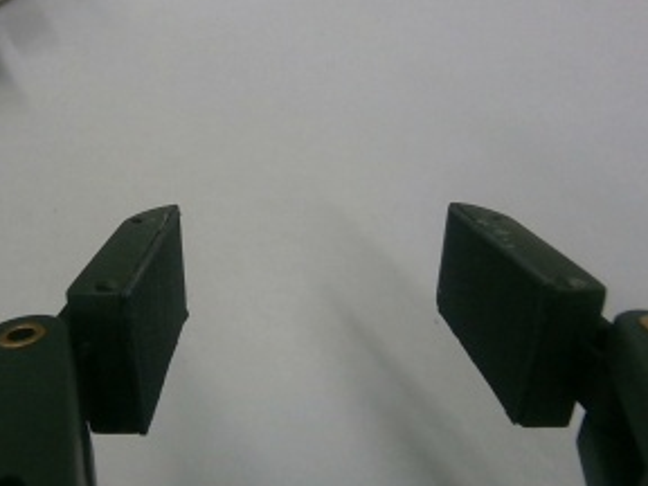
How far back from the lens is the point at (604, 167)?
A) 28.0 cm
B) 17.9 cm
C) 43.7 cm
B) 17.9 cm

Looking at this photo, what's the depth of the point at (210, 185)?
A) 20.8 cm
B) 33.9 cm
A) 20.8 cm

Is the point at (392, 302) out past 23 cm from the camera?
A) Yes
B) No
B) No

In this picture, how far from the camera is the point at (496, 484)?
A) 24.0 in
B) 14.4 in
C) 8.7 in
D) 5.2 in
D) 5.2 in

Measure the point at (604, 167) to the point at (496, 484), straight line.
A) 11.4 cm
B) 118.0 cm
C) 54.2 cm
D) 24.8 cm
A) 11.4 cm

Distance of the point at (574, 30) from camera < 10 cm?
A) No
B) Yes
A) No

